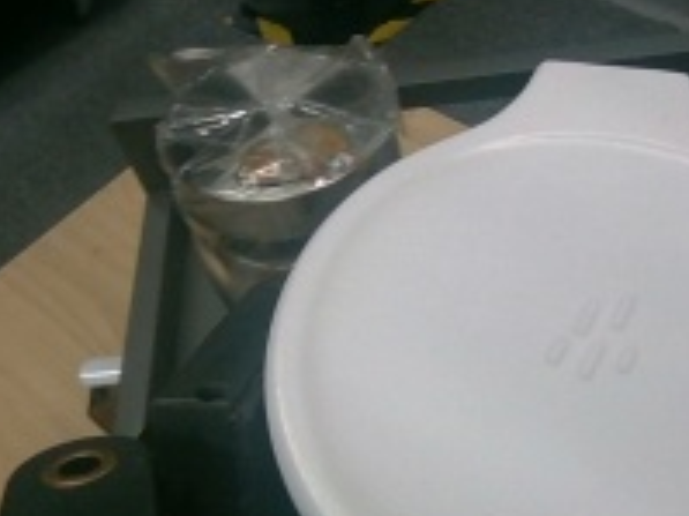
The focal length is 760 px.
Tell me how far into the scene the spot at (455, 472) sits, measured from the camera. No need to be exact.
Somewhere near 7 cm.

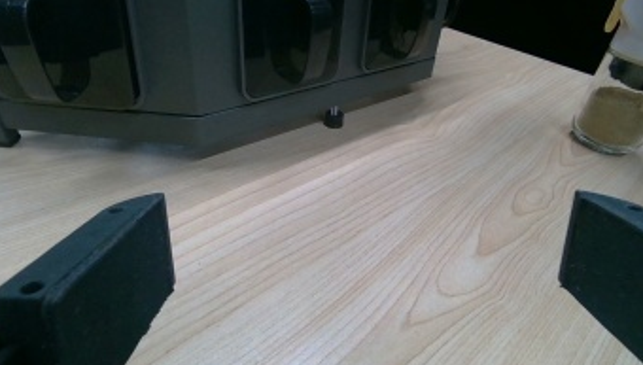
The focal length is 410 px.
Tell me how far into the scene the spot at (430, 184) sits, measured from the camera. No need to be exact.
Somewhere near 29 cm.

